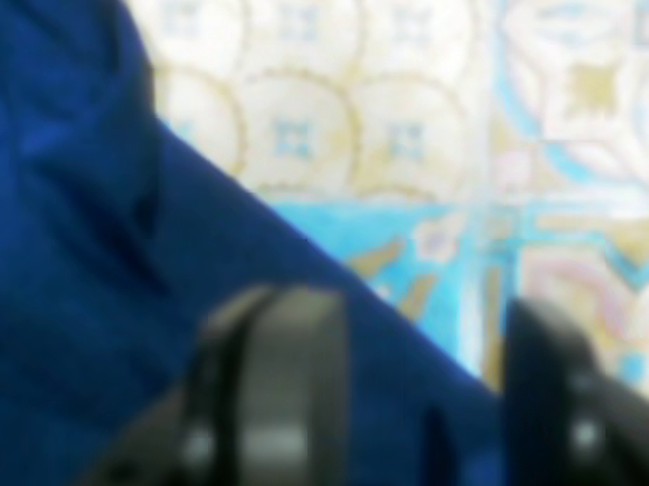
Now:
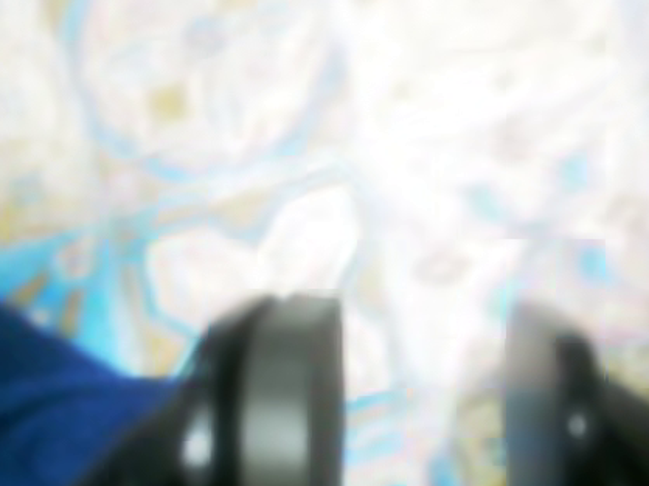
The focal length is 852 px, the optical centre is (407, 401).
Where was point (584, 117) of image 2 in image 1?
out of view
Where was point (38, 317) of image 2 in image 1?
[380, 293]
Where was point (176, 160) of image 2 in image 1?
[582, 159]
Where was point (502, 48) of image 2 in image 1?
out of view
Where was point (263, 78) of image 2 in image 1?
out of view
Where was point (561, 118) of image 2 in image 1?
out of view
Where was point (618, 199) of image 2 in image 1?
out of view
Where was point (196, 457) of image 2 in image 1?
on the gripper
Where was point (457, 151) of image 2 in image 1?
out of view
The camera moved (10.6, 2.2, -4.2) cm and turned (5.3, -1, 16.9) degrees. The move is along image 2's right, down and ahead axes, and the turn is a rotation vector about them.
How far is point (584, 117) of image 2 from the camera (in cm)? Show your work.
Match in image 1: out of view, so can't triangulate
Depth by eye ≈ 28.4 cm
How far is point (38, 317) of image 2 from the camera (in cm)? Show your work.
Match in image 1: (380, 293)
Lens distortion: small
Without the rotation = (380, 293) rotated by (-5.3, 1, -16.9) degrees = (376, 382)
Parallax in x = 376 - 38 = 338 px
Pixels from centre = 376 - 407 = -31 px
Depth = (focal length * move right - pixels from centre * move ahead) / parallax = (852 * 10.6 - (-31) * (-4.2)) / 338 = (9031.2 - 130.2) / 338 = 8901 / 338 = 26.3 cm
